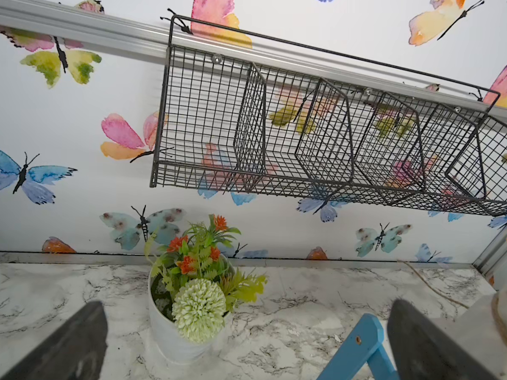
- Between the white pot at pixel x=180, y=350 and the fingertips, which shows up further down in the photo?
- In the photo, the white pot at pixel x=180, y=350 appears further down.
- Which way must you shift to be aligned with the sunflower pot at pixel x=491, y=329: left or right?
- Easy: right.
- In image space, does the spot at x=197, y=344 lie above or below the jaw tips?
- In the image, the spot at x=197, y=344 is below the jaw tips.
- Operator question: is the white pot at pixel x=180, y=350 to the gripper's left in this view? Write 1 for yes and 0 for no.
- 1
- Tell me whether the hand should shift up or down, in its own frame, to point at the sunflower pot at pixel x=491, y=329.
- For pointing at the sunflower pot at pixel x=491, y=329, the required vertical shift in the end effector's frame is down.
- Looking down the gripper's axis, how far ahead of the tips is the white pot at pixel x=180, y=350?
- Roughly 6.8 inches.
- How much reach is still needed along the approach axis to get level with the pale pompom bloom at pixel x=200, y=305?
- 6.2 inches.
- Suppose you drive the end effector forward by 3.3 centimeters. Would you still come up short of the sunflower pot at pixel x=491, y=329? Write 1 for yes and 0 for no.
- 1
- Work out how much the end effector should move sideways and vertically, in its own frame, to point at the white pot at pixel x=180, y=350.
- The sideways and vertical offset from the gripper's axis to the white pot at pixel x=180, y=350 is 3.4 inches to the left and 12.7 inches down.
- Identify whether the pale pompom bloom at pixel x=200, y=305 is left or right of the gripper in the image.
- Left, as far as I can tell.
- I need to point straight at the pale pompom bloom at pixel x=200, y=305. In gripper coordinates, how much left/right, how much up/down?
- The gripper should go 1.9 inches to the left and 8.4 inches down.
